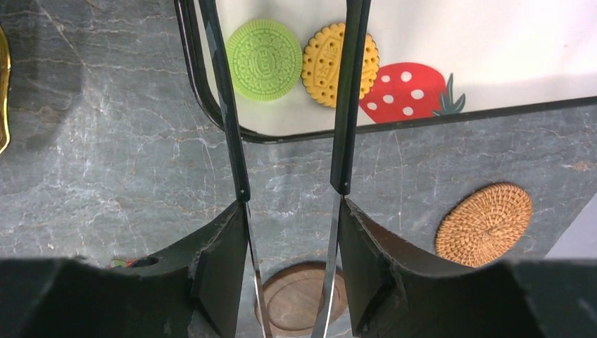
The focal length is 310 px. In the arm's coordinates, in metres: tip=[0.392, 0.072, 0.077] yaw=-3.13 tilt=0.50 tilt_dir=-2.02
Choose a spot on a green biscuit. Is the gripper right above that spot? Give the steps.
Green biscuit: at (264, 60)
Going straight down, the gripper lands at: (271, 153)
Gap right in the image ≈ -0.003 m
Gap up in the image ≈ 0.062 m
Image right, in the arm's axes = (cos(yaw), sin(yaw)) = (cos(-3.13), sin(-3.13)) = (-1.000, -0.012)
Image up, in the arm's axes = (-sin(yaw), cos(yaw)) = (0.012, -1.000)
Move = gap right * image right + gap up * image up = -0.003 * (-1.000, -0.012) + 0.062 * (0.012, -1.000) = (0.004, -0.062) m
New position = tip + move = (0.392, 0.072) + (0.004, -0.062) = (0.396, 0.010) m
Distance to move = sqrt(0.004^2 + (-0.062)^2) = 0.062 m
Lined up (within 0.02 m)? 0.062 >= 0.02, so no
